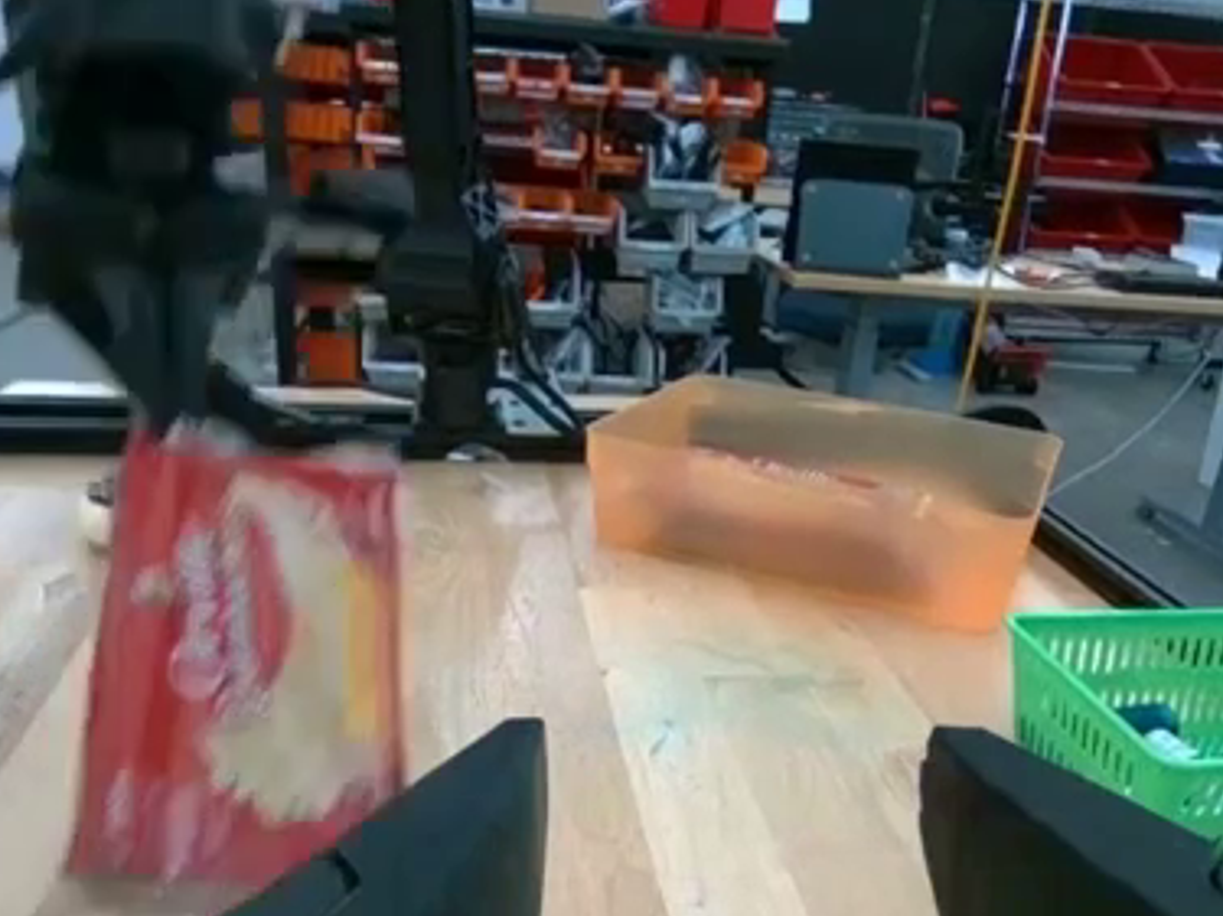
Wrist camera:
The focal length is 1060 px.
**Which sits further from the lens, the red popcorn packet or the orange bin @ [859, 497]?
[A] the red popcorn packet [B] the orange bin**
[B] the orange bin

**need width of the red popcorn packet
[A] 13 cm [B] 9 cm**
[B] 9 cm

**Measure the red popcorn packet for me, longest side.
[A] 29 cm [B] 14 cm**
[B] 14 cm

